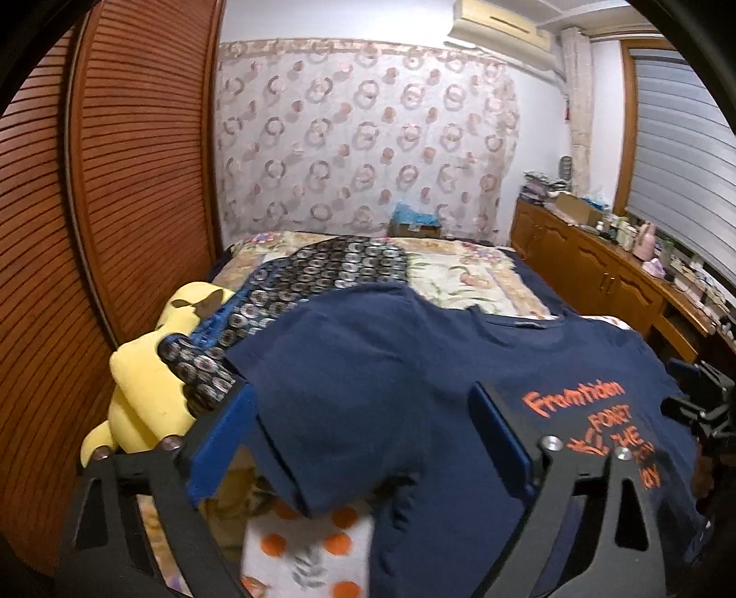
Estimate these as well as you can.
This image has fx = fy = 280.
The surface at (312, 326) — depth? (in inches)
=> 8.9
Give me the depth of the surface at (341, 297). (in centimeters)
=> 27.1
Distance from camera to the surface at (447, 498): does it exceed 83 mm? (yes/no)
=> Yes.
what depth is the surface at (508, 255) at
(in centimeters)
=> 137.6
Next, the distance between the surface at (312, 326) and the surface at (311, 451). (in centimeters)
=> 9.8
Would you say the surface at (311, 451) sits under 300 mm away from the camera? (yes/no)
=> Yes.
